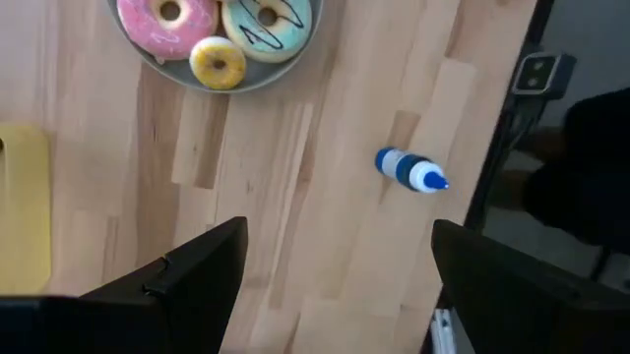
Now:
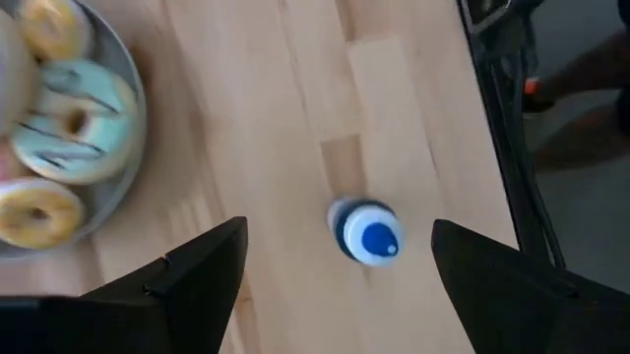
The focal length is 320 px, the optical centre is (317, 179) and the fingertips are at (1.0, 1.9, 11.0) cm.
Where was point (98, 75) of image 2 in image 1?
out of view
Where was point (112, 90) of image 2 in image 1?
[305, 10]
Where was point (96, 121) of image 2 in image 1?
[288, 25]
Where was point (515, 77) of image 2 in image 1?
[518, 133]
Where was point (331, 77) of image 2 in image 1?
[424, 74]
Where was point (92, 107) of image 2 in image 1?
[289, 14]
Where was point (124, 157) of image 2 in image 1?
[290, 56]
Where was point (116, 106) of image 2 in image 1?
[303, 22]
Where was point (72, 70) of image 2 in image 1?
out of view
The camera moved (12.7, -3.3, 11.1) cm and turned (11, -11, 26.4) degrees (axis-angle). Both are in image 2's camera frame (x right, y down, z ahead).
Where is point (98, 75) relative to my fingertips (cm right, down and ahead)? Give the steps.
Same point in image 1: out of view, so can't triangulate
Estimated depth ~ 21.1 cm
Right of the camera ~ -14.6 cm
Down from the camera ~ -7.0 cm
Offset = (right, down, depth) - fingertips = (-14.6, -7.0, 21.1) - (1.0, 1.9, 11.0) = (-15.6, -8.9, 10.1) cm
Between the fingers? no
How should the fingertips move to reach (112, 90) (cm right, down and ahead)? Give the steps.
Same point in image 1: (305, 10)
Lens distortion: small
Without the rotation = (305, 10) rotated by (-11, 11, -26.4) degrees = (308, 89)
Parallax in x = 308 - 112 = 196 px
Pixels from centre = 308 - 317 = -9 px
Depth = (focal length * move right - pixels from centre * move ahead) / parallax = (320 * 12.7 - (-9) * 11.1) / 196 = (4064 - (-99.9)) / 196 = 4163.9 / 196 = 21.2 cm
Right of the camera ~ -13.7 cm
Down from the camera ~ -6.0 cm
Offset = (right, down, depth) - fingertips = (-13.7, -6.0, 21.2) - (1.0, 1.9, 11.0) = (-14.7, -7.9, 10.2) cm
Between the fingers? no
